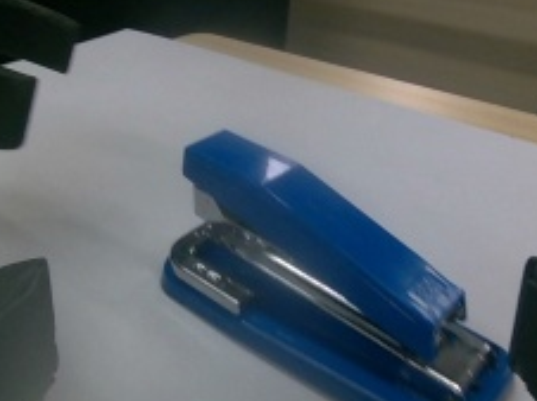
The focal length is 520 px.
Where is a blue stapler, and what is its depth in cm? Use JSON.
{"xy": [291, 271], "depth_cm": 18.5}
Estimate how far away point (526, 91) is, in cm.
125.0
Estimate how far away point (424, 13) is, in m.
1.314
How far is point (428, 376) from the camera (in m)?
0.156
